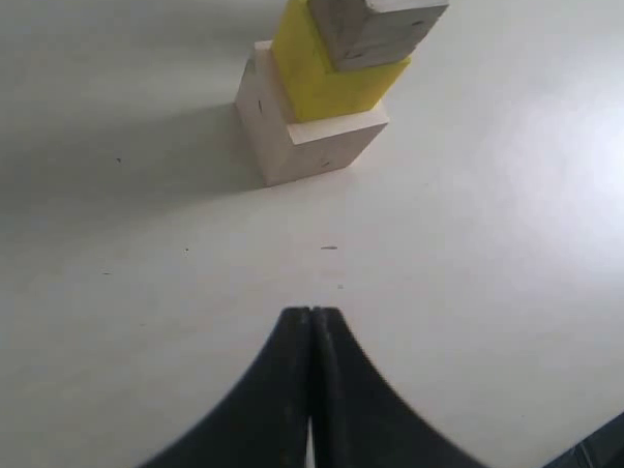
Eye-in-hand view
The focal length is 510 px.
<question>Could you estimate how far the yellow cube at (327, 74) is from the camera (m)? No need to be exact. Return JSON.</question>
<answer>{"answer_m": 0.29}</answer>
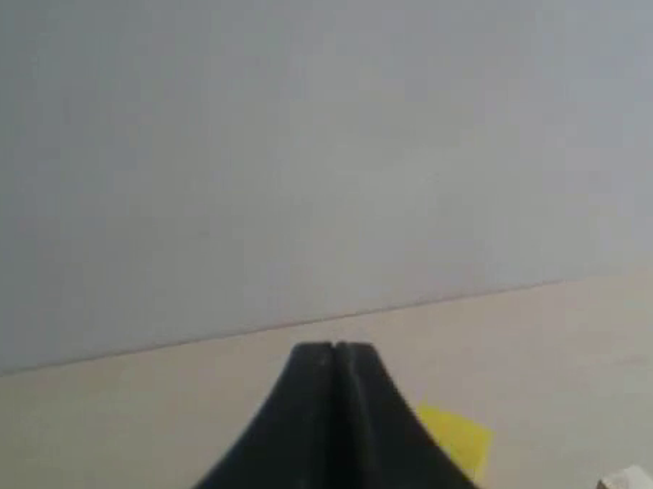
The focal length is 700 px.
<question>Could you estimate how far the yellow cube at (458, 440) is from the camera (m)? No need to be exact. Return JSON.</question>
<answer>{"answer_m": 0.55}</answer>
